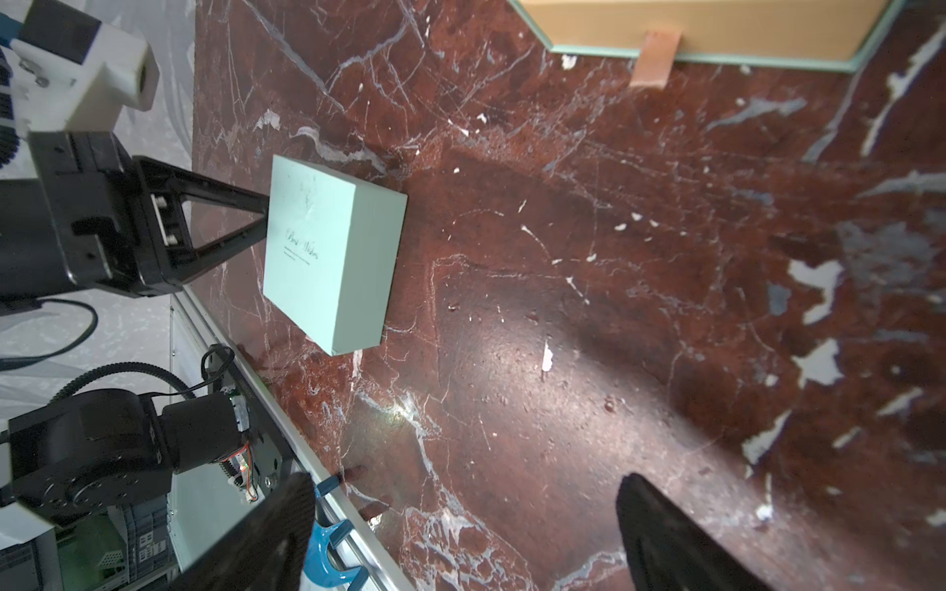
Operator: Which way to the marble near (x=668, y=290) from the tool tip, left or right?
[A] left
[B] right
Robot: B
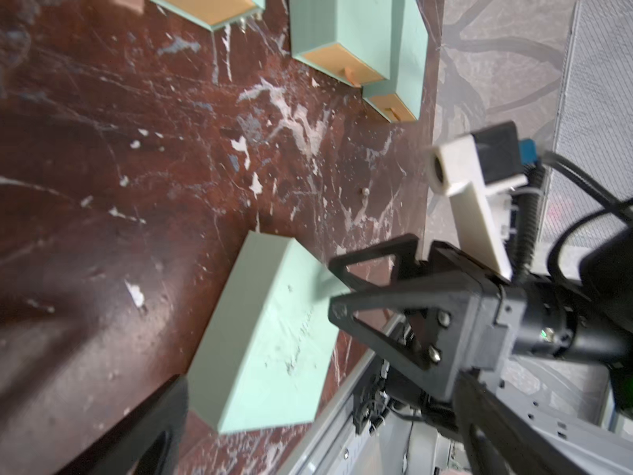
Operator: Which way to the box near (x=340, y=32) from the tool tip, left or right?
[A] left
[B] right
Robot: B
